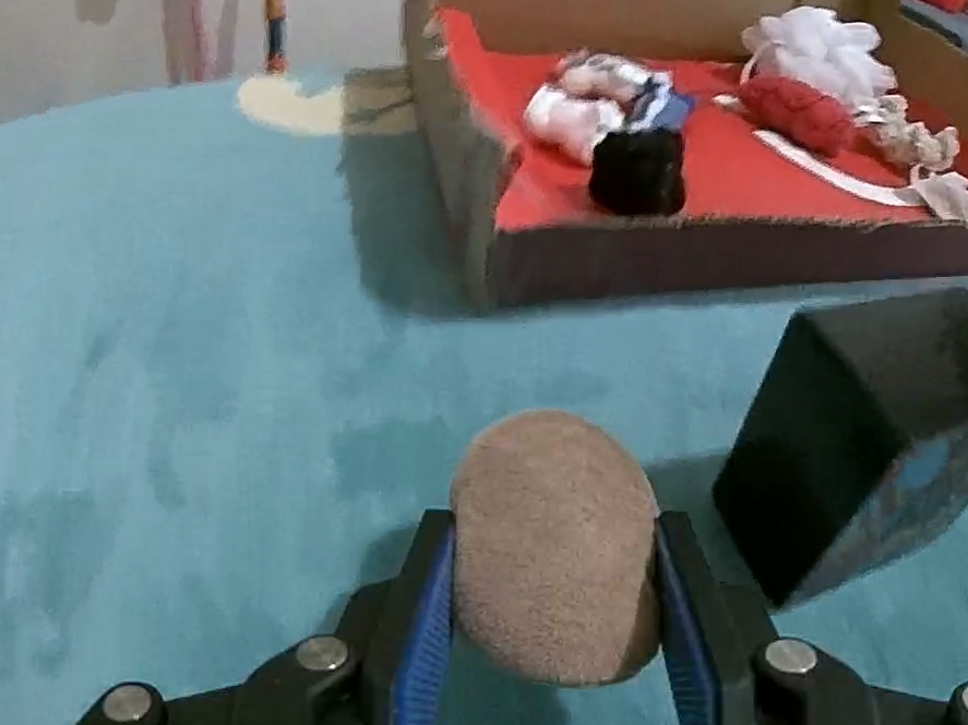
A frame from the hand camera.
The physical width of the brown round sponge near [553, 551] comes out to 3.4 cm.
From the camera's viewpoint, the farther of the black box near [870, 445] and the red yarn ball near [799, 112] is the red yarn ball.
The camera is separated from the desk near [95, 369] by 18.1 cm.
The distance from the camera to the brown round sponge near [553, 551] is 10.7 cm.
